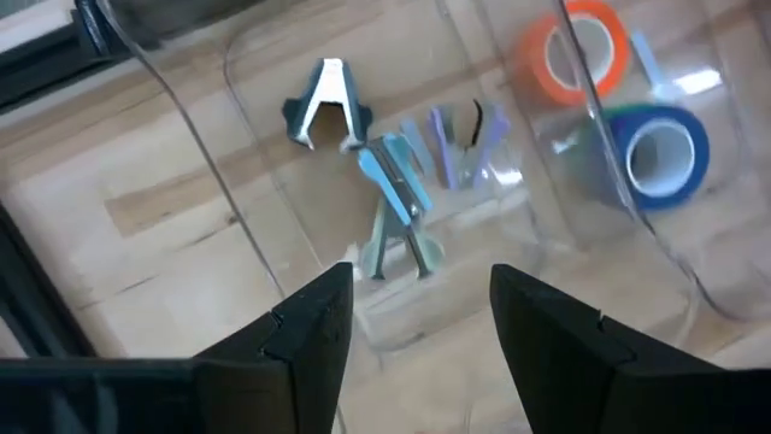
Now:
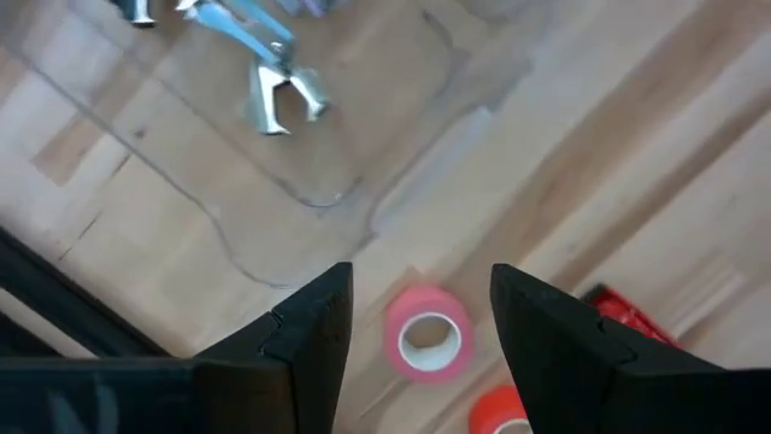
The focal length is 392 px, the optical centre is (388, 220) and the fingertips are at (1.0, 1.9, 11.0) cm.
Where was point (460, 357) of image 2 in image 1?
out of view
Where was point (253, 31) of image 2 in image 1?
[398, 189]
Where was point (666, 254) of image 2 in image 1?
out of view
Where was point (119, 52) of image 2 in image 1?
[253, 140]
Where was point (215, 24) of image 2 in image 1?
[370, 173]
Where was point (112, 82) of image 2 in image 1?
[233, 163]
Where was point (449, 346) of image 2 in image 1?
out of view
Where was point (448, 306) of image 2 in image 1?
out of view
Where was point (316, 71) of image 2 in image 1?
[436, 242]
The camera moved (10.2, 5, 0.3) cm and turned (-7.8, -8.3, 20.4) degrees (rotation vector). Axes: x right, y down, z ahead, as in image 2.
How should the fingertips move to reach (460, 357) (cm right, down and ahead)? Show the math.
Match in image 1: out of view, so can't triangulate
Estimated depth ≈ 26.6 cm
Right of the camera = (x − centre x) × depth / focal length = (460 − 388) × 26.6 / 392 = 4.9 cm
Down from the camera = (y − centre y) × depth / focal length = (357 − 220) × 26.6 / 392 = 9.3 cm
Offset = (right, down, depth) − fingertips = (4.9, 9.3, 26.6) − (1.0, 1.9, 11.0) = (3.9, 7.4, 15.6) cm
Between the fingers? no
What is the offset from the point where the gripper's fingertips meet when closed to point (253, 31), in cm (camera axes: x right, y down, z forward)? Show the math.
Match in image 1: (398, 189)
Lens distortion: small
Without the rotation = (398, 189) rotated by (7.8, 8.3, -20.4) degrees = (434, 123)
Parallax in x = 434 − 253 = 181 px
Pixels from centre = 434 − 388 = 46 px
Depth = (focal length × move right − pixels from centre × move ahead) / parallax = (392 × 10.2 − 46 × 0.3) / 181 = (3998.4 − 13.8) / 181 = 3984.6 / 181 = 22.0 cm
Right of the camera ≈ -7.7 cm
Down from the camera ≈ -10.7 cm
Offset = (right, down, depth) − fingertips = (-7.7, -10.7, 22.0) − (1.0, 1.9, 11.0) = (-8.7, -12.6, 11.0) cm
Between the fingers? no
